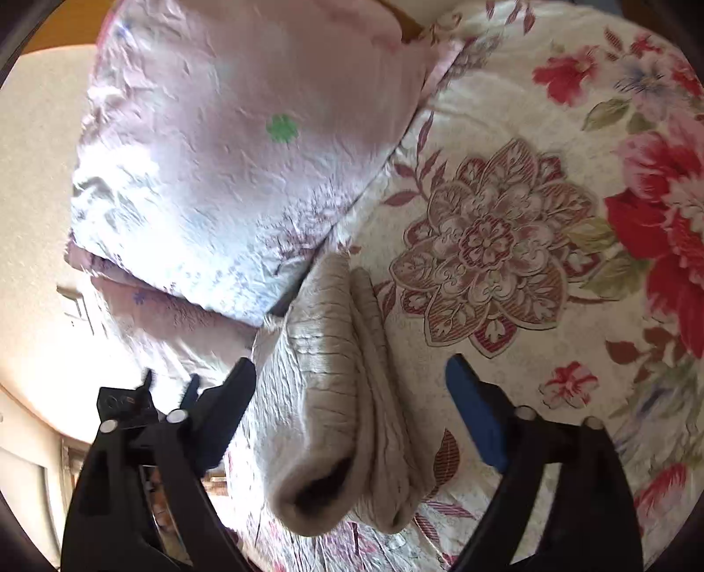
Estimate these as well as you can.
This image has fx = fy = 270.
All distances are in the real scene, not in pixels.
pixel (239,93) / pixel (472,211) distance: 7 inches
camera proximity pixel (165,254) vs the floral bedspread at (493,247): The floral bedspread at (493,247)
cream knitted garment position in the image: (334,395)
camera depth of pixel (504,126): 5 inches
